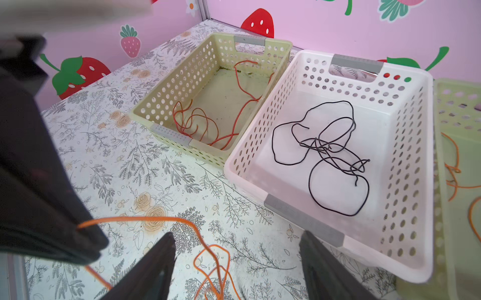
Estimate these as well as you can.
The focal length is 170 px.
### does the tool need to go right to center on the white basket at pixel 406,155
yep

### how far forward must the claw go to be level with the white basket at pixel 406,155
(in millimeters) Just the number.
132

